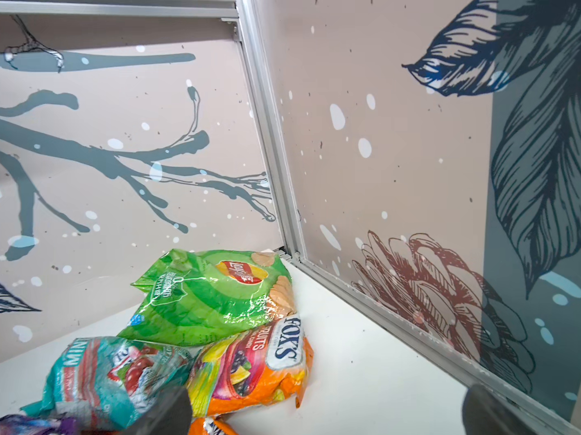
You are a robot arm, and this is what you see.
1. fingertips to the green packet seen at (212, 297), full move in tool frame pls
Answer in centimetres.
Shift 13.3 cm to the left, 11.6 cm down and 20.3 cm forward.
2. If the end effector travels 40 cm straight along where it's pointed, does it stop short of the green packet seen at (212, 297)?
no
